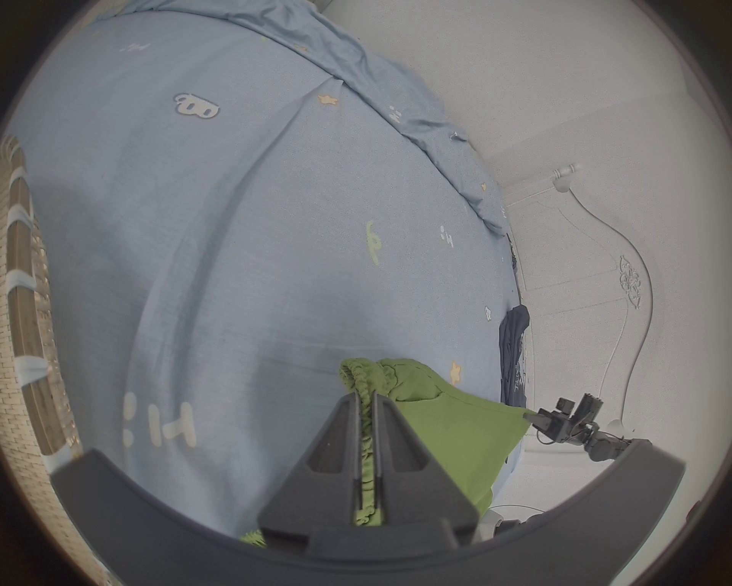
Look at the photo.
Input: What's the depth of the spot at (522, 189) in this frame, in inches?
Output: 35.8 inches.
Input: Work out how far the spot at (284, 211) is from the camera's viewpoint. Measure in inches.
Output: 5.8 inches.
Input: Is it the case that the spot at (508, 159) lies farther from the camera than the spot at (212, 242)? (yes/no)
Output: Yes.
Input: What's the depth of the spot at (300, 336) in this frame, in inches?
Output: 5.4 inches.
Input: What is the distance between the spot at (287, 464) and the spot at (300, 336), measured point to point, in inches?
Output: 3.7 inches.
